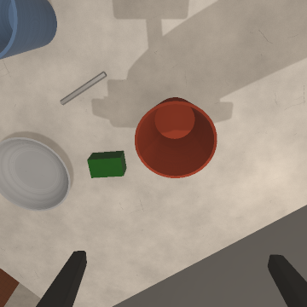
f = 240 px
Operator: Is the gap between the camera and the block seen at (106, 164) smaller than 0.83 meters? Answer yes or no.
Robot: Yes.
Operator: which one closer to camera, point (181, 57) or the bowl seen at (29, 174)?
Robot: The closer one is point (181, 57).
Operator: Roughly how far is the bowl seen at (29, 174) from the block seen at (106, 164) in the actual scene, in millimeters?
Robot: Approximately 139 millimeters.
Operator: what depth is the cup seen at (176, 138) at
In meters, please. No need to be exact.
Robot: The depth is 0.35 meters.
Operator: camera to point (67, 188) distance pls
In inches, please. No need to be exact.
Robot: About 15 inches from the camera.
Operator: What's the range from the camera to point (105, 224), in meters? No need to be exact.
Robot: 0.42 meters from the camera.
